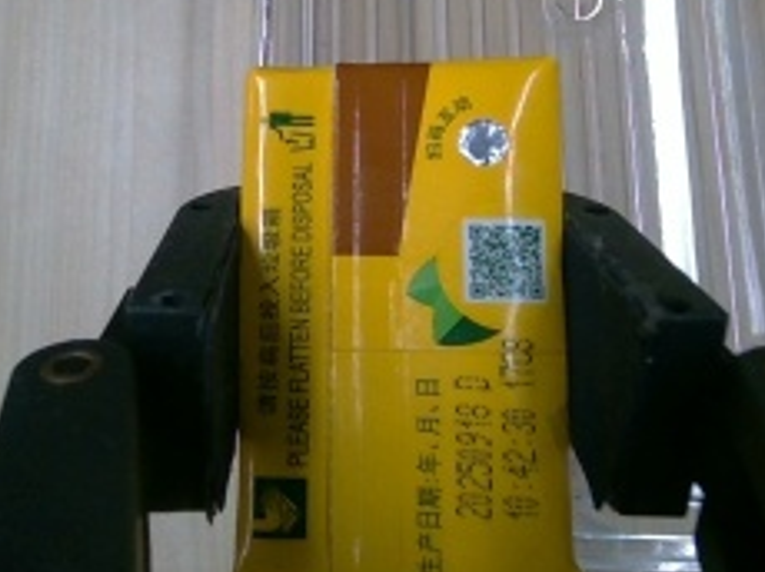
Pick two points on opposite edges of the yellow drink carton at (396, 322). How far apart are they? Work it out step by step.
Actual size ≈ 3.2 cm
Edge pixels: (244, 322), (563, 322)
Apparent size = 563 − 244 = 319 px
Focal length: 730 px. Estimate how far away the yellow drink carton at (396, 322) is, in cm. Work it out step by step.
Distance = focal length × actual size / apparent size = 730 × 3.2 / 319 = 7.3 cm
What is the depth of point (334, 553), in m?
0.070
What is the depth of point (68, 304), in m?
0.205
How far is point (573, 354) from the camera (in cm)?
7.2
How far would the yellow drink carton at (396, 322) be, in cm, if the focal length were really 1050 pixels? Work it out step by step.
Distance = focal length × actual size / apparent size = 1050 × 3.2 / 319 = 10.5 cm
